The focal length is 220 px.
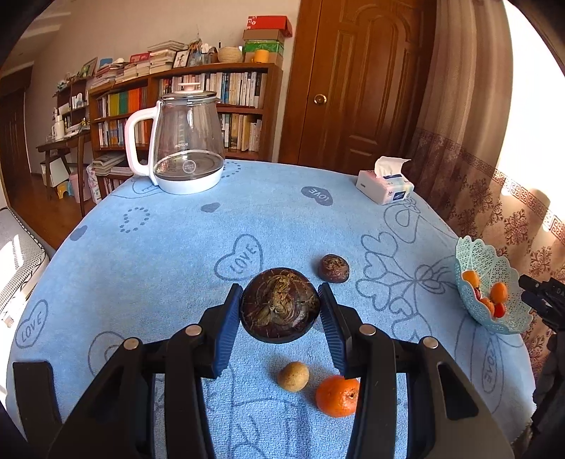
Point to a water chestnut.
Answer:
(281, 305)

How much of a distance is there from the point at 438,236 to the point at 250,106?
3.568ft

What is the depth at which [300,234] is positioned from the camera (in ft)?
1.059

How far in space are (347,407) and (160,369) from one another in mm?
139

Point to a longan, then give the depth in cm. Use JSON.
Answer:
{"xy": [293, 376], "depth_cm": 14.4}

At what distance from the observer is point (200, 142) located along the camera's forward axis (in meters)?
0.357

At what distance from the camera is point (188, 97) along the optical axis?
29.0 cm

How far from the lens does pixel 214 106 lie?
34.9cm

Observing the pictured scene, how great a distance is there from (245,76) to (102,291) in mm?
1211

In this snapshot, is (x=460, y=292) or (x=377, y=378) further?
(x=460, y=292)

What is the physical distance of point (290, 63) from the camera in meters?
1.013

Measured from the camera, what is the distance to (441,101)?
0.675 m

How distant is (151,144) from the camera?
0.333 m

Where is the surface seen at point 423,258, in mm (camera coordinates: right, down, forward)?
(247, 44, 316)

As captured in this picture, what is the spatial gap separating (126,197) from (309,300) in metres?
0.390

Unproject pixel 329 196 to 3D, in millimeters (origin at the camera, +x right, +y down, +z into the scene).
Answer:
(101, -76, 440)

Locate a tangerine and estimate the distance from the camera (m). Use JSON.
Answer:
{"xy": [337, 395], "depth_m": 0.126}

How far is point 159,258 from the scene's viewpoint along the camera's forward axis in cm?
24.3

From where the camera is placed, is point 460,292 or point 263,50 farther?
point 263,50

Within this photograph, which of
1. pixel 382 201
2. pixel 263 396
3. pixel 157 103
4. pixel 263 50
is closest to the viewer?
pixel 263 396
